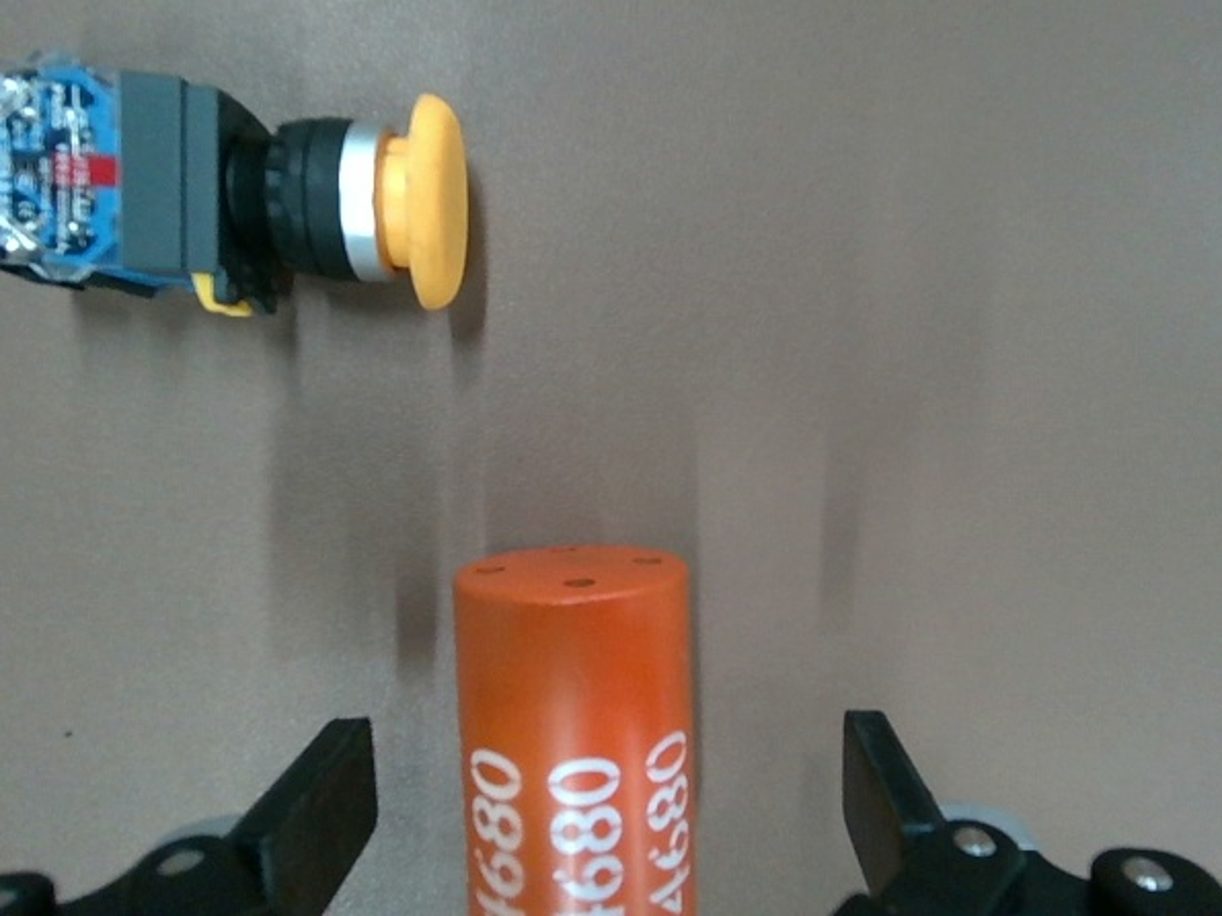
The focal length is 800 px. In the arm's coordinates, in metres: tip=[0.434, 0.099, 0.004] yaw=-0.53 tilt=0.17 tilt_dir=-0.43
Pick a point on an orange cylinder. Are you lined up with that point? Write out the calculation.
Orange cylinder: pixel (578, 734)
Spot straight below the gripper: (613, 733)
Offset right in the image ≈ -0.009 m
Offset up in the image ≈ 0.011 m
Image right, in the arm's axes = (cos(yaw), sin(yaw)) = (cos(-0.53), sin(-0.53)) = (0.863, -0.506)
Image up, in the arm's axes = (-sin(yaw), cos(yaw)) = (0.506, 0.863)
Move = offset right × image right + offset up × image up = -0.009 × (0.863, -0.506) + 0.011 × (0.506, 0.863) = (-0.002, 0.014) m
New position = tip + move = (0.434, 0.099) + (-0.002, 0.014) = (0.432, 0.113) m
Distance to move = √((-0.002)² + 0.014²) = 0.014 m
Lined up (within 0.02 m)? 0.014 < 0.02, so yes
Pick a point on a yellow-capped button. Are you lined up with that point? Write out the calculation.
Yellow-capped button: pixel (249, 185)
Spot straight below the gripper: (613, 733)
Offset right in the image ≈ -0.062 m
Offset up in the image ≈ 0.108 m
Image right, in the arm's axes = (cos(yaw), sin(yaw)) = (cos(-0.53), sin(-0.53)) = (0.863, -0.506)
Image up, in the arm's axes = (-sin(yaw), cos(yaw)) = (0.506, 0.863)
Move = offset right × image right + offset up × image up = -0.062 × (0.863, -0.506) + 0.108 × (0.506, 0.863) = (0.001, 0.125) m
New position = tip + move = (0.434, 0.099) + (0.001, 0.125) = (0.435, 0.224) m
Distance to move = √(0.001² + 0.125²) = 0.125 m
Lined up (within 0.02 m)? 0.125 ≥ 0.02, so no
